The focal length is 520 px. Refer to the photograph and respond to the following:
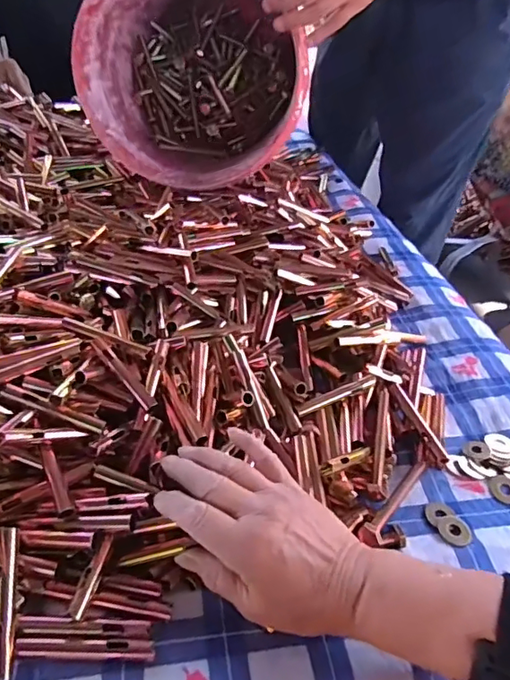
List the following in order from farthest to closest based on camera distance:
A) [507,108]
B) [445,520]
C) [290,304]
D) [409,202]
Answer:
[507,108] → [409,202] → [290,304] → [445,520]

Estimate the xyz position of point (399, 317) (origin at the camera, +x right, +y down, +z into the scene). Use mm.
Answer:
(173, -28, 628)

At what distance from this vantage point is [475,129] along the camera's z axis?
81.3 cm

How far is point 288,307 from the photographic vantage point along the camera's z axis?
56.0 centimetres

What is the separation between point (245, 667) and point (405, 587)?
11.2cm

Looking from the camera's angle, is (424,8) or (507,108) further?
(507,108)

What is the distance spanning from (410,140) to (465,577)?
2.450 feet

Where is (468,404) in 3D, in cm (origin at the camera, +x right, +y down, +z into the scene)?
(21.0, 6.3, 52.4)

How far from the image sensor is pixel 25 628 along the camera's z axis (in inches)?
12.93

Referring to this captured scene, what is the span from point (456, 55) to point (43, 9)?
3.207 feet

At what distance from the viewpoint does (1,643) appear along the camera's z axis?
311mm

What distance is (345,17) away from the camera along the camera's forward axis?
581mm

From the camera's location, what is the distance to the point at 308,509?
1.158 ft

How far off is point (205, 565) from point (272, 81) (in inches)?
28.22

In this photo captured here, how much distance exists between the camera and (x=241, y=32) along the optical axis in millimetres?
811

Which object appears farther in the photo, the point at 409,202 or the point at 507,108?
the point at 507,108

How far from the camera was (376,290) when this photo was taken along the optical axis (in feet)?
1.998

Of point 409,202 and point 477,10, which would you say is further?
point 409,202

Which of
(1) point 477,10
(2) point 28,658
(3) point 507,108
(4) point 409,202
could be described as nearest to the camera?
(2) point 28,658

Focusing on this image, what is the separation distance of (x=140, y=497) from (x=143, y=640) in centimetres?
8.5

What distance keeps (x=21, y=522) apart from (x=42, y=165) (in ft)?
1.805

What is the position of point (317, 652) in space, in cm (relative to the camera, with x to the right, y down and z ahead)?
(3.9, 19.8, 34.2)

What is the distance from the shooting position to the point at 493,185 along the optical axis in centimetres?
150.2
